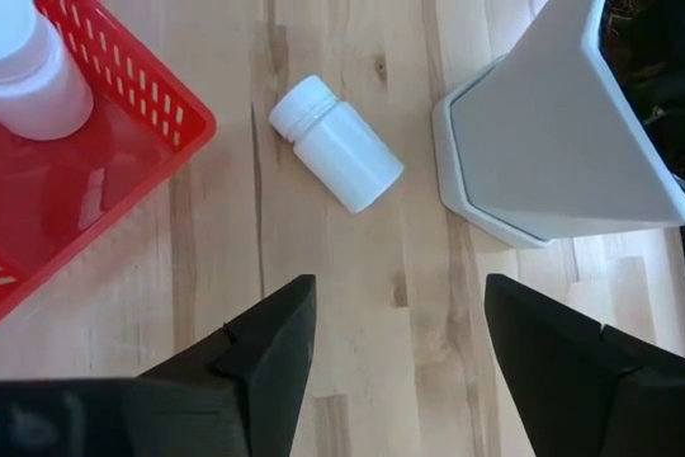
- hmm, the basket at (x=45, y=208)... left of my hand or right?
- left
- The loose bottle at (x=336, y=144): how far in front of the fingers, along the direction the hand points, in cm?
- around 11.8 cm
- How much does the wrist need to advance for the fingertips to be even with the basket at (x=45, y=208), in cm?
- around 8.6 cm
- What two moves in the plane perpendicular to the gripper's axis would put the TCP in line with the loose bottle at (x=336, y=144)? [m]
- left by 0.029 m / up by 0.020 m
